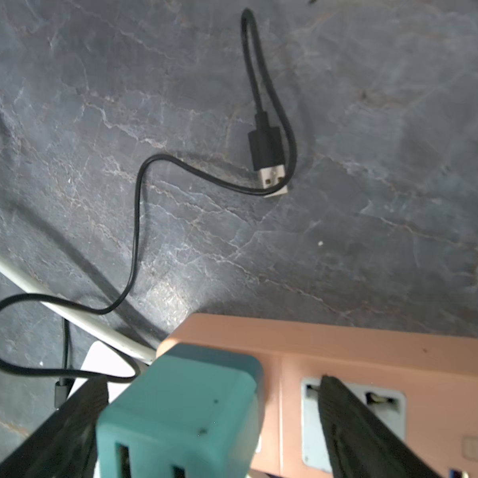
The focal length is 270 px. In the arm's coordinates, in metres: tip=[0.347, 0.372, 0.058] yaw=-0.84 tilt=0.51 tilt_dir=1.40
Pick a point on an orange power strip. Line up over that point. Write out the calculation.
Orange power strip: at (419, 363)
Where the gripper would land: (215, 390)
Error right in the image ~ 0.067 m
Error up in the image ~ 0.011 m
Image right, in the arm's axes = (cos(yaw), sin(yaw)) = (cos(-0.84), sin(-0.84)) = (0.667, -0.745)
Image up, in the arm's axes = (-sin(yaw), cos(yaw)) = (0.745, 0.667)
Move = error right * image right + error up * image up = 0.067 * (0.667, -0.745) + 0.011 * (0.745, 0.667) = (0.053, -0.043) m
Target = tip + move = (0.347, 0.372) + (0.053, -0.043) = (0.400, 0.329) m
Distance to move = sqrt(0.053**2 + (-0.043)**2) = 0.068 m
Lined up before moving (within 0.02 m)? 0.068 >= 0.02, so no
